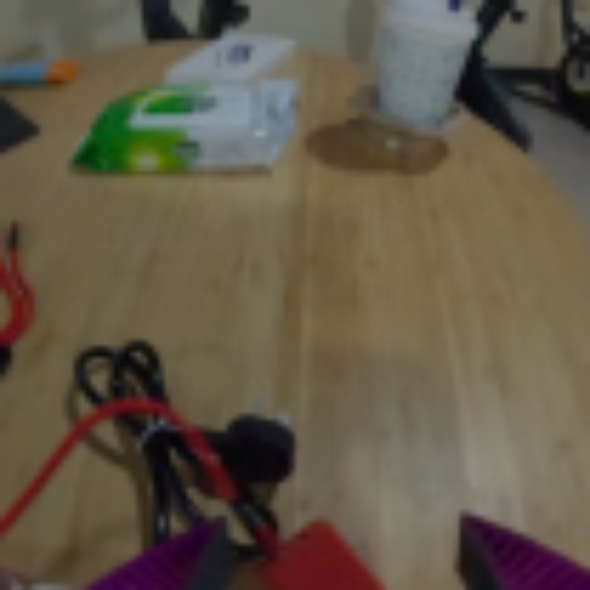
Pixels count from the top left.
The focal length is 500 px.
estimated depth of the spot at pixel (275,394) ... 276 mm
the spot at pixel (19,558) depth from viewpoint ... 194 mm
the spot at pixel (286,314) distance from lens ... 318 mm
